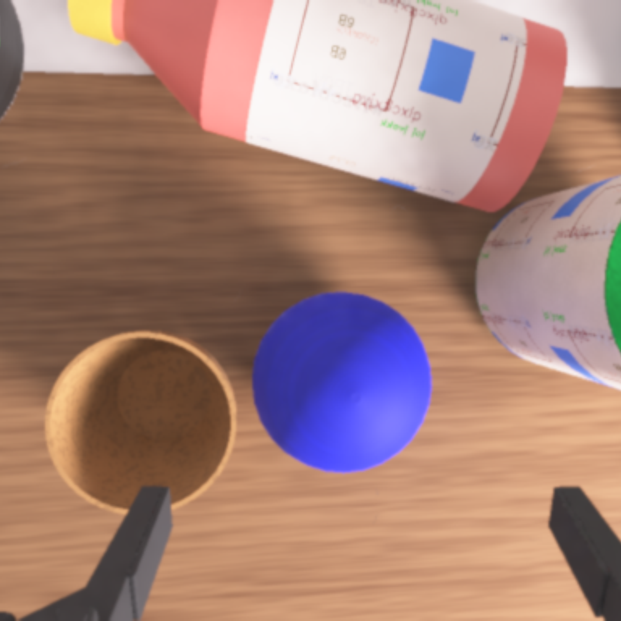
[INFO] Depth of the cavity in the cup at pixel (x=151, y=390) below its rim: 2.0 inches
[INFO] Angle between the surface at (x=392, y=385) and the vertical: 67°
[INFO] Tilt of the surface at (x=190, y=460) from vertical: 15°
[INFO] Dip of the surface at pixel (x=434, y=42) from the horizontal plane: 7°
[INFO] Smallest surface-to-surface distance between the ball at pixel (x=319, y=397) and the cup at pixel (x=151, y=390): 0.3 inches
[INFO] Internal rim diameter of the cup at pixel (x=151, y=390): 2.3 inches
